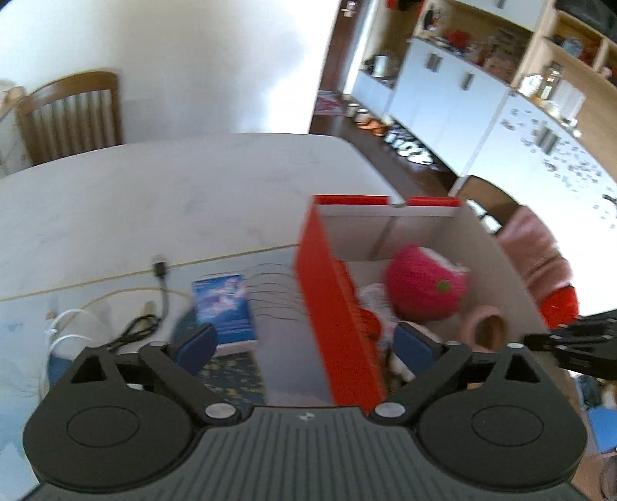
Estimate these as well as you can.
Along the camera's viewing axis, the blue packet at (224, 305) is 26.9 cm out.
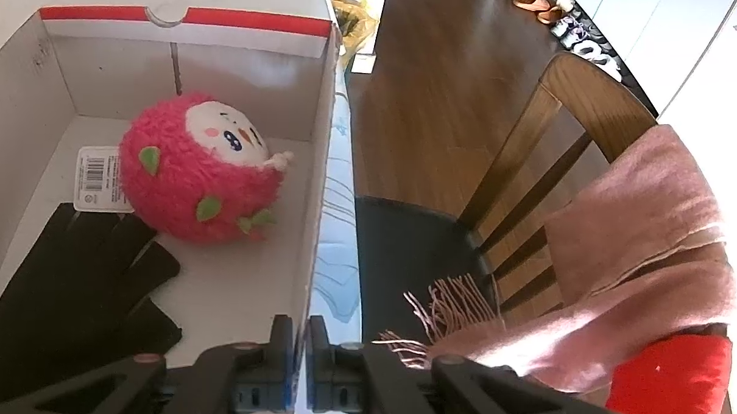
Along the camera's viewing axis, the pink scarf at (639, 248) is 34.9 cm out.
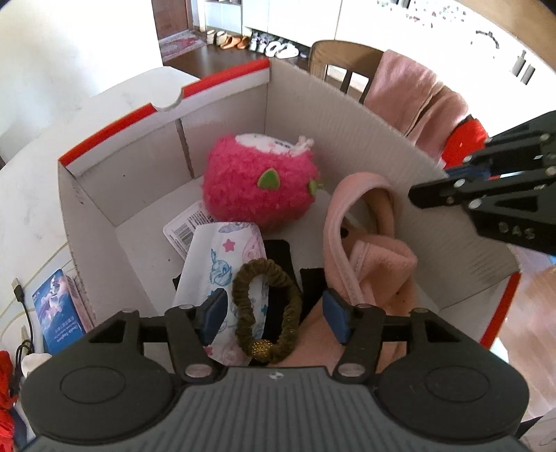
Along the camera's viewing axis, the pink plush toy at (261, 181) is 17.4 cm out.
